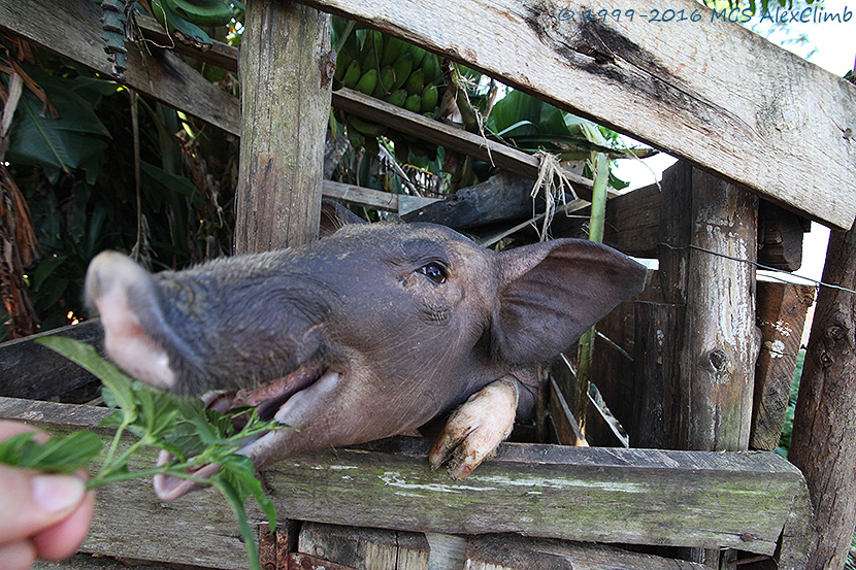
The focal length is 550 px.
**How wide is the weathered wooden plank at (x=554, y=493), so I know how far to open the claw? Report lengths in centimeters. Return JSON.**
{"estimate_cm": 11.2}

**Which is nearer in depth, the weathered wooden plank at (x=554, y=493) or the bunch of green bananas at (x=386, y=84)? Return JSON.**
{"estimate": "weathered wooden plank"}

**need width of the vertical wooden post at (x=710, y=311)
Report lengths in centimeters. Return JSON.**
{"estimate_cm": 12.4}

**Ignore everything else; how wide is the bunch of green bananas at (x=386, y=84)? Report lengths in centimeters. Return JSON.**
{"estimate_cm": 27.7}

